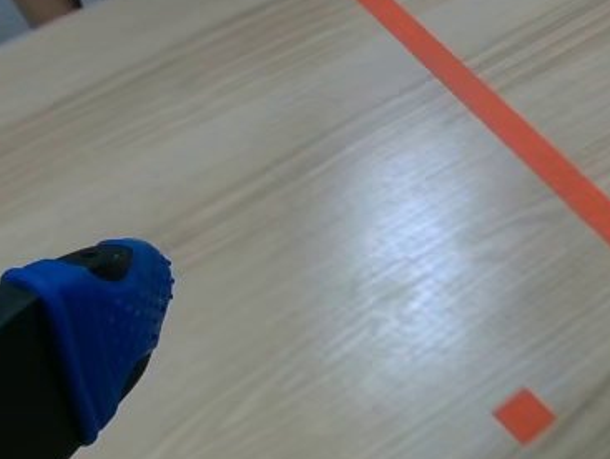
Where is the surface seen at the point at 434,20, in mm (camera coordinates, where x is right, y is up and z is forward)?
(82, 131, 406)

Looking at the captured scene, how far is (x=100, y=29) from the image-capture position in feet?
1.457

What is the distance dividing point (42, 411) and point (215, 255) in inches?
9.97

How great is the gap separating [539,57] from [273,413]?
0.254 metres

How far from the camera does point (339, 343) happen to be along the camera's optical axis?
0.305 meters

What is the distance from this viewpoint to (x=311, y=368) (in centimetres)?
30.1

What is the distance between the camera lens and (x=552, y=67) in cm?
37.3

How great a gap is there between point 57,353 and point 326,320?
0.228 meters

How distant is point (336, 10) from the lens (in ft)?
1.385

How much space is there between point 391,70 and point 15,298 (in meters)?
0.332

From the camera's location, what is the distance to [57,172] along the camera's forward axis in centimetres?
38.5

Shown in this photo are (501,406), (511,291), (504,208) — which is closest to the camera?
(501,406)

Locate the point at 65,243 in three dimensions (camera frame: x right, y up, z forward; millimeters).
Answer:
(-124, -8, 358)

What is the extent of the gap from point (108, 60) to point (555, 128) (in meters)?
0.276

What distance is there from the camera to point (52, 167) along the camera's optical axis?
387mm

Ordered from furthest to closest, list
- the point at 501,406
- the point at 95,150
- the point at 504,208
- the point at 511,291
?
the point at 95,150 > the point at 504,208 > the point at 511,291 > the point at 501,406

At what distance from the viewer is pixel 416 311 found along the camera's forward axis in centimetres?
30.7

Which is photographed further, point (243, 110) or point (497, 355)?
point (243, 110)

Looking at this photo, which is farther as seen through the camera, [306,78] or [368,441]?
[306,78]

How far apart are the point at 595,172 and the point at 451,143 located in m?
0.078

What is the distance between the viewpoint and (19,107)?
416mm

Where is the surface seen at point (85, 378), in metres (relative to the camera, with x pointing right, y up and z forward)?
(-0.030, -0.021, 0.094)

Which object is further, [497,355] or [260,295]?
[260,295]
